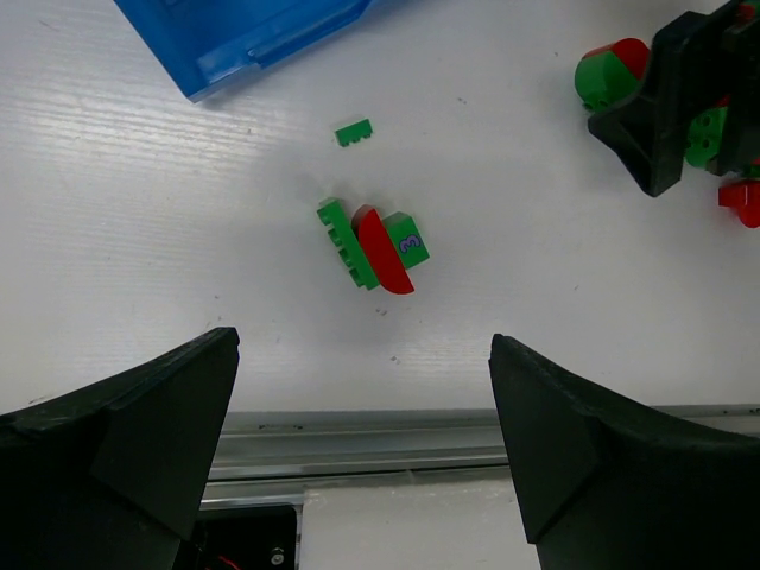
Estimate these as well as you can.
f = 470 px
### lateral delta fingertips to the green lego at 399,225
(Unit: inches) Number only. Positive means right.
+0.7

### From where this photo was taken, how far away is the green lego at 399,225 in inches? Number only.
12.1

